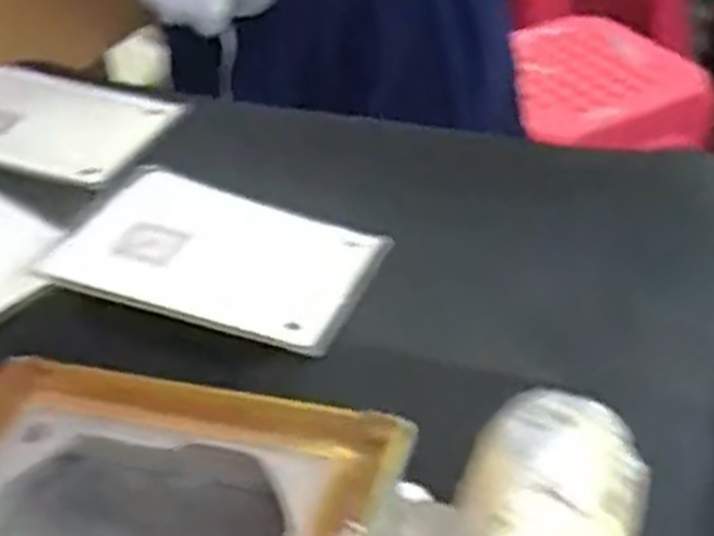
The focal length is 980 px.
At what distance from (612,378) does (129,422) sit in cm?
25.2

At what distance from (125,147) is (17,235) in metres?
0.119

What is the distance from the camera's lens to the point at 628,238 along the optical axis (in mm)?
581

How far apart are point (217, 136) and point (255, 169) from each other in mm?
48

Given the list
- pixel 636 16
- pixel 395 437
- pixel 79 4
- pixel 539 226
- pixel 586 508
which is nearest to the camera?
pixel 586 508

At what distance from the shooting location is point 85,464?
513mm

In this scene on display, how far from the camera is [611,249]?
57.8 centimetres

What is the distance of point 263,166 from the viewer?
0.733m

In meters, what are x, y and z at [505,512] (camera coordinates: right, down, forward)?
(0.058, 0.096, 0.383)

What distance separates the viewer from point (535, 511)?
1.261ft

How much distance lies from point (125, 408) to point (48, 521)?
0.081 metres

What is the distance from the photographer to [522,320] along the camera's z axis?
0.562 metres

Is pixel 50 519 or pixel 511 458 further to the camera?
pixel 50 519

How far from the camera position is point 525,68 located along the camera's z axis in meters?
1.263

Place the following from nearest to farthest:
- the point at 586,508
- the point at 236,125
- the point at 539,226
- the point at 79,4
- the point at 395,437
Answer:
the point at 586,508 → the point at 395,437 → the point at 539,226 → the point at 236,125 → the point at 79,4

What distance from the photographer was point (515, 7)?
1.758 meters

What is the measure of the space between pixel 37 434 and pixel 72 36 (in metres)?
0.967

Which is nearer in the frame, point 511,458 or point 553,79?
point 511,458

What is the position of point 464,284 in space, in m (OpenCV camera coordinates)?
(0.065, 0.010, 0.591)

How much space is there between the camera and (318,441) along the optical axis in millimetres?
437

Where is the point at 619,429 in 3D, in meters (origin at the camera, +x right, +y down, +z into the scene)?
(0.116, 0.071, 0.429)

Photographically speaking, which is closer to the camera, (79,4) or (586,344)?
(586,344)

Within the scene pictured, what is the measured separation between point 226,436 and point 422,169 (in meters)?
0.305
